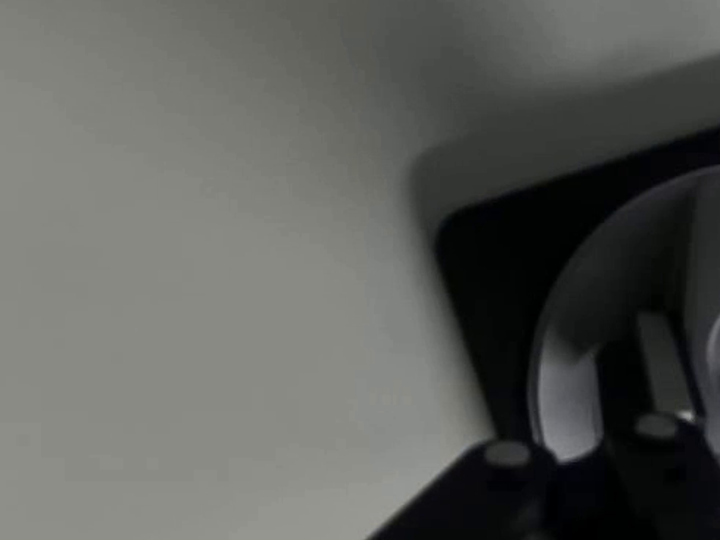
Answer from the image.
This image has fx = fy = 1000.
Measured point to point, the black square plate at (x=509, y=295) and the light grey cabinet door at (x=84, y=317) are 3 inches apart.
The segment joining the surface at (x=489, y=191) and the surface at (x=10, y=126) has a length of 3 inches.
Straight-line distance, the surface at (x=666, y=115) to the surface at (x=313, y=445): 3 inches.
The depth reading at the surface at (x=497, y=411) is 7 inches.
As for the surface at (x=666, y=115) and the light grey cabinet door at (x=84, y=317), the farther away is the light grey cabinet door at (x=84, y=317).
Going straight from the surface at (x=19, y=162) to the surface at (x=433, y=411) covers 3 inches.
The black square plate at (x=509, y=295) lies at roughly 6 inches from the camera.
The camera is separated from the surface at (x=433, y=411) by 7 inches.
